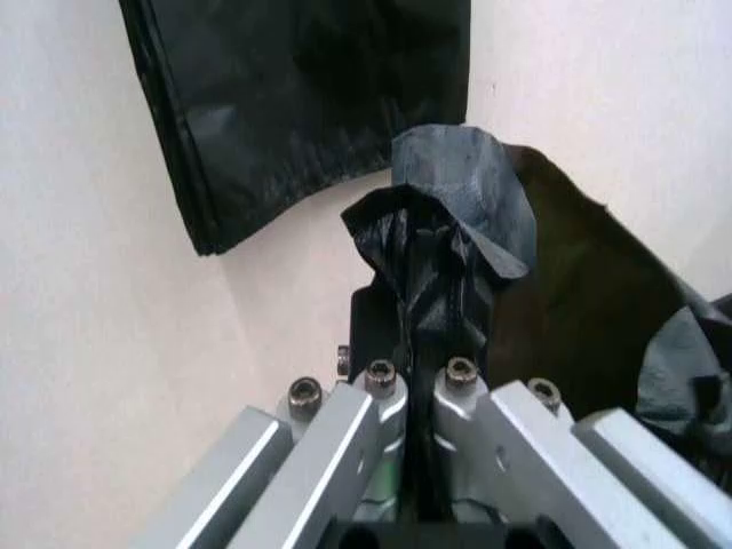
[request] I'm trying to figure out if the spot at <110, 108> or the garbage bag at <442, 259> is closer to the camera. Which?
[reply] garbage bag at <442, 259>
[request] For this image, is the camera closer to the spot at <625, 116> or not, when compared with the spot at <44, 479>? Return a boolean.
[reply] False
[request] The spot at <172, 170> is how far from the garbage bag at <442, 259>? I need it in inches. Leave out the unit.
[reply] 9.7
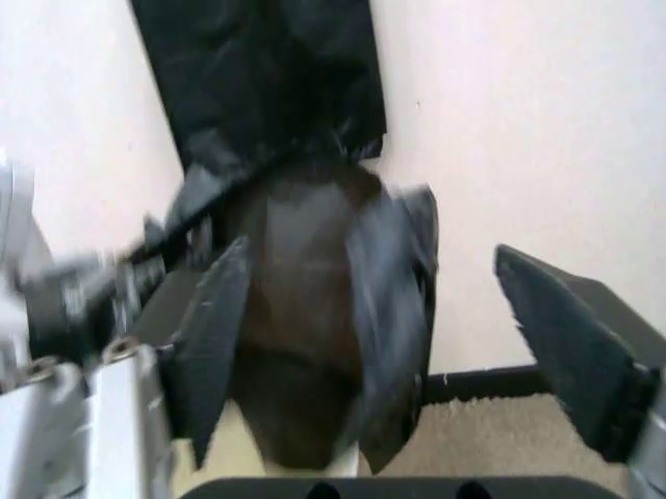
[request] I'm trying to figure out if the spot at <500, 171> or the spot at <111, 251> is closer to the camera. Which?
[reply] spot at <500, 171>
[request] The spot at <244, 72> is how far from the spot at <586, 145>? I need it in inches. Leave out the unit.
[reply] 19.2
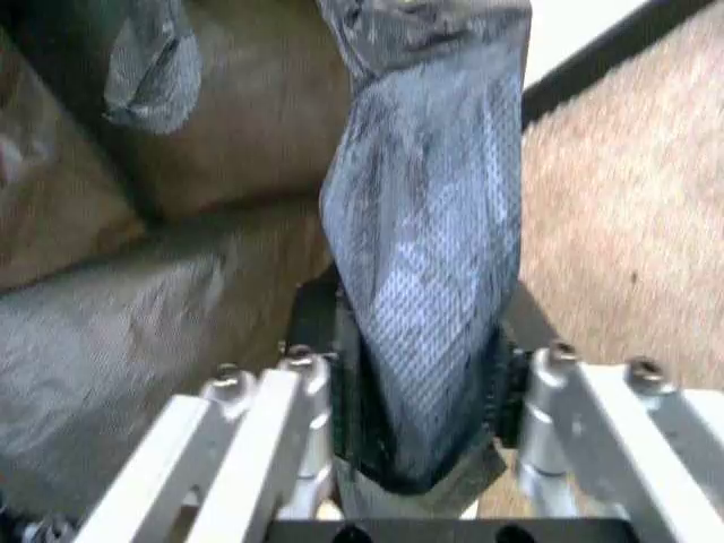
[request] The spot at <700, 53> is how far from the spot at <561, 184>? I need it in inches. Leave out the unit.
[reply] 7.7
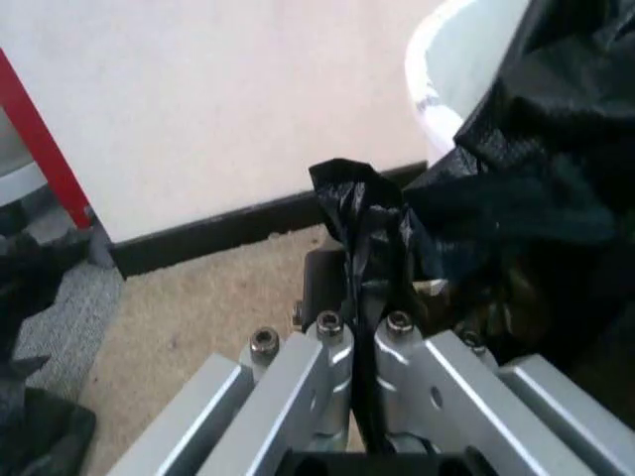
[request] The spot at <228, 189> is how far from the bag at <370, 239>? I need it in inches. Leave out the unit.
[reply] 16.6
